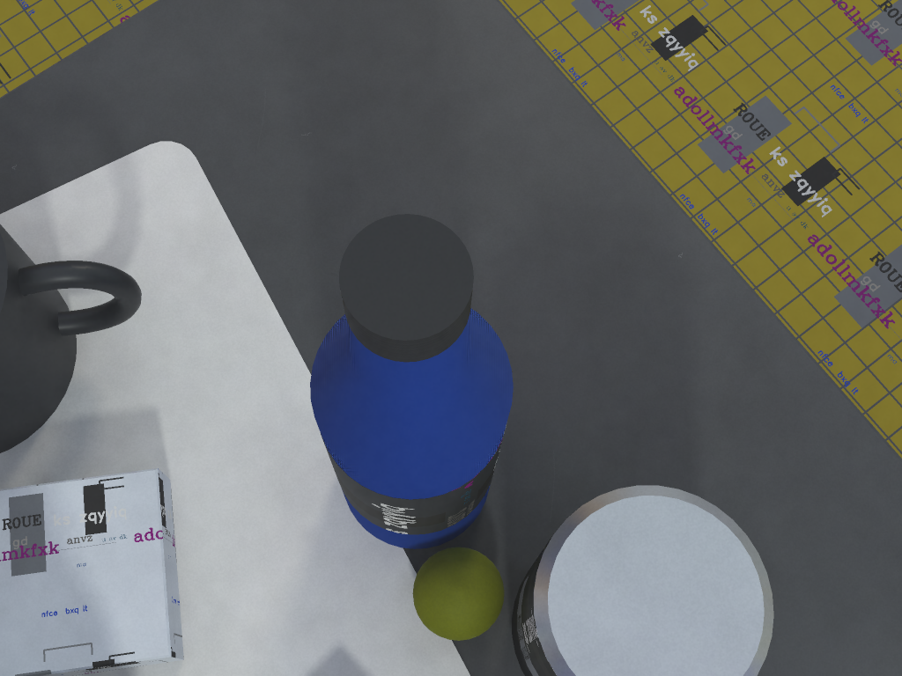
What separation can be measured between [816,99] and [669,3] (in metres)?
0.228

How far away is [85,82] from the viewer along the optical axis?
542mm

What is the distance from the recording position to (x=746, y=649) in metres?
0.367

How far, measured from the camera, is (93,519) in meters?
0.458

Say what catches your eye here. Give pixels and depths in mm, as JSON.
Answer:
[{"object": "mug", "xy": [48, 332], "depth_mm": 466}, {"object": "bottle", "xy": [411, 385], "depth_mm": 302}]

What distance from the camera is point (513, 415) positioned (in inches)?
19.69

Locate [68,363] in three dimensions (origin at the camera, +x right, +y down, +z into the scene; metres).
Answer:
(-0.155, 0.010, 0.494)

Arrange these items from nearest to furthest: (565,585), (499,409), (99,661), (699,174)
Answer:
(499,409) < (565,585) < (99,661) < (699,174)

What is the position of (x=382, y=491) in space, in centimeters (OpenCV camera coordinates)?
(-2.1, 4.6, 36.8)

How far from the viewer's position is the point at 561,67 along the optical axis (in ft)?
5.123

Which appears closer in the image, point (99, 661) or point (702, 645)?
point (702, 645)

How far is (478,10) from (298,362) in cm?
18.5

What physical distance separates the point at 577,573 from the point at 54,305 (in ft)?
0.779

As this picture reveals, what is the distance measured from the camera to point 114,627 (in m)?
0.447

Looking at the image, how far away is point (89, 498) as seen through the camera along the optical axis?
0.461 metres

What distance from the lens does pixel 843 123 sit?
5.067 feet

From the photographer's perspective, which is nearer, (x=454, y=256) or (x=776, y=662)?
(x=454, y=256)

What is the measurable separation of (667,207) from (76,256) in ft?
0.834
